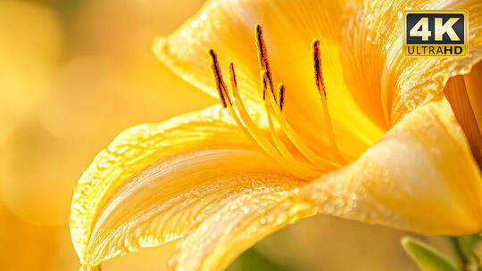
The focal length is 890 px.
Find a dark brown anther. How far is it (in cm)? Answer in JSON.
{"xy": [263, 56], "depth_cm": 22.9}
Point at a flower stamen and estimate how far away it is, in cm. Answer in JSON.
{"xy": [275, 111], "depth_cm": 23.9}
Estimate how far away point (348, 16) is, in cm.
24.3
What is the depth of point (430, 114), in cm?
19.7
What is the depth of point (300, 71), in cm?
25.2
